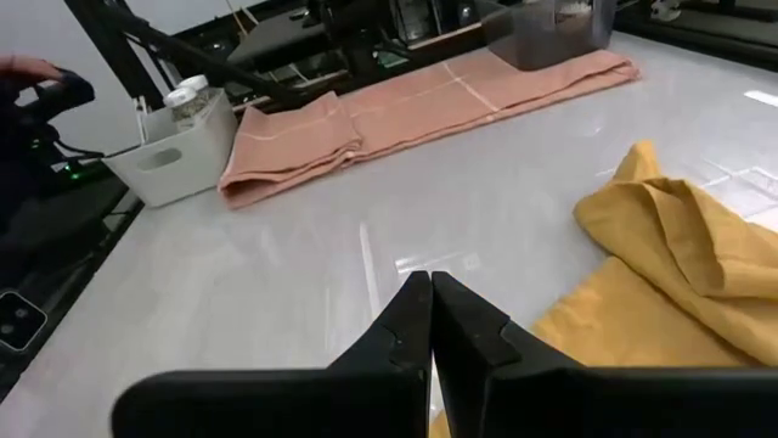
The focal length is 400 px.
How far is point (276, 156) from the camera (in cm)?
52.4
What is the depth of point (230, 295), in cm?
33.7
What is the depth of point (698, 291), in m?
0.194
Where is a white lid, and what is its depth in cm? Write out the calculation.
Pixel: (179, 96)
Edge pixels: (164, 104), (193, 90)
Size in the image = sqrt((193 - 164)^2 + (104 - 90)^2) = 32 px
True size: about 4.3 cm
Distance = focal length * true size / size in the image = 400 * 4.3 / 32 = 53.8 cm
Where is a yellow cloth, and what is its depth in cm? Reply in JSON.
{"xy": [674, 308], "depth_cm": 20.7}
